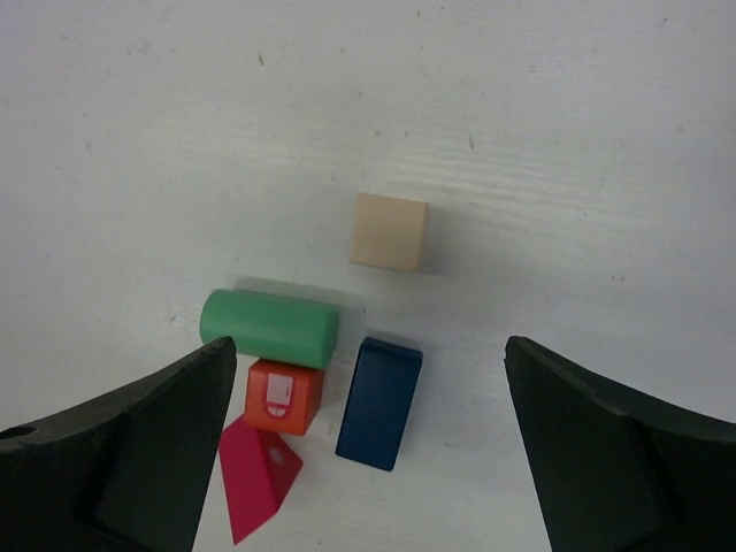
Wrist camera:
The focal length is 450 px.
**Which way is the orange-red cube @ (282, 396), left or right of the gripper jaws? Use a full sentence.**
Relative to the gripper, the orange-red cube @ (282, 396) is on the left.

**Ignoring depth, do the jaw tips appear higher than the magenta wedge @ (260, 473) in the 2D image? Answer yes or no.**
Yes.

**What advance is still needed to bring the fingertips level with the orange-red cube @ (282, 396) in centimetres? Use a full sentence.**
The along-axis distance from the fingertips to the orange-red cube @ (282, 396) works out to 1 cm.

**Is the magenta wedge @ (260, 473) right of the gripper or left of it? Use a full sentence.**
Horizontally, the magenta wedge @ (260, 473) is offset from the gripper to the left.

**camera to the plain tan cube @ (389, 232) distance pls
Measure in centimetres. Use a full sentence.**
The z-distance from the camera to the plain tan cube @ (389, 232) is 19 cm.

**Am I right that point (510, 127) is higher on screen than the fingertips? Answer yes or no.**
Yes.

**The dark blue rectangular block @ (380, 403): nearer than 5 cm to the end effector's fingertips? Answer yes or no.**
no

